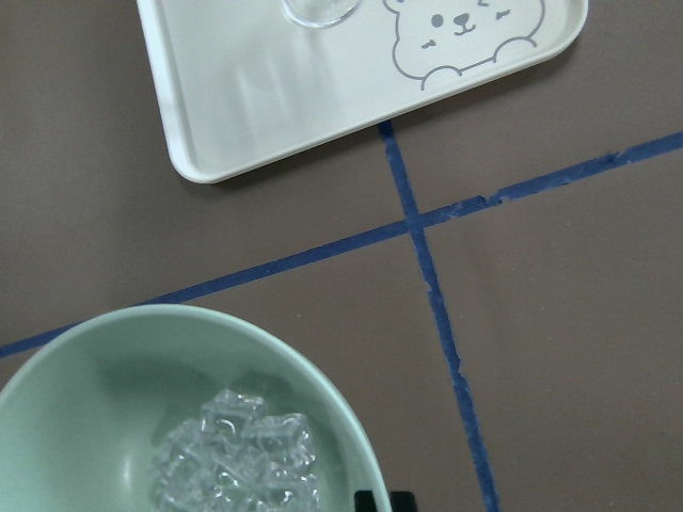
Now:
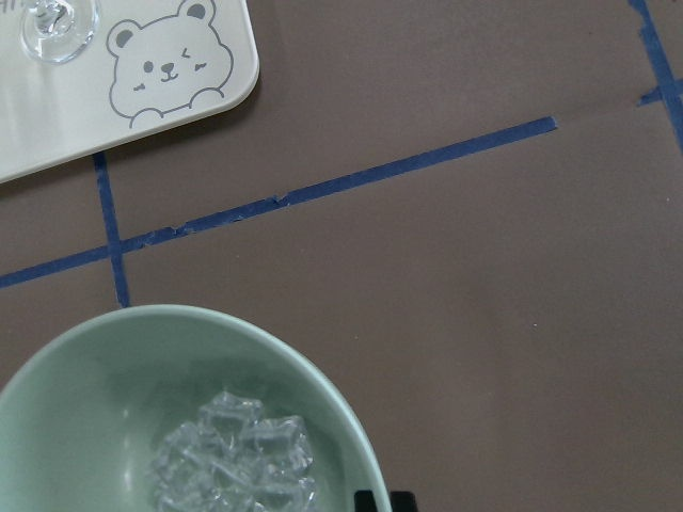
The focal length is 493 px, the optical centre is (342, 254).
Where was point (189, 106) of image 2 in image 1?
[493, 59]
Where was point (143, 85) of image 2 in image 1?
[433, 42]
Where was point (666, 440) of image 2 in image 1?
out of view
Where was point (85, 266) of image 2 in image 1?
[381, 243]
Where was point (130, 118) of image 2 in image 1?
[421, 79]
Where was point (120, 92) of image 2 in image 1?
[405, 51]
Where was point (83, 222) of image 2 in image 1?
[374, 196]
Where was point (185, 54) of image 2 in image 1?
[482, 3]
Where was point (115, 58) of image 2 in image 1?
[395, 14]
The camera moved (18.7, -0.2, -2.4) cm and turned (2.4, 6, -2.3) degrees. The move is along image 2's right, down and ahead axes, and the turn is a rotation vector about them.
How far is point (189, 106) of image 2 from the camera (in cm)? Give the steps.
Match in image 1: (493, 59)
Lens distortion: small
Corrected for the turn = (493, 59) rotated by (-2.4, -6, 2.3) degrees = (443, 92)
Parallax in x = 443 - 189 = 254 px
Pixels from centre = 443 - 342 = 101 px
Depth = (focal length * move right - pixels from centre * move ahead) / parallax = (493 * 18.7 - 101 * (-2.4)) / 254 = (9219.1 - (-242.4)) / 254 = 9461.5 / 254 = 37.2 cm
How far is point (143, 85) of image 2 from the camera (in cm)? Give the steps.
Match in image 1: (433, 42)
Lens distortion: small
Corrected for the turn = (433, 42) rotated by (-2.4, -6, 2.3) degrees = (387, 72)
Parallax in x = 387 - 143 = 244 px
Pixels from centre = 387 - 342 = 45 px
Depth = (focal length * move right - pixels from centre * move ahead) / parallax = (493 * 18.7 - 45 * (-2.4)) / 244 = (9219.1 - (-108)) / 244 = 9327.1 / 244 = 38.2 cm
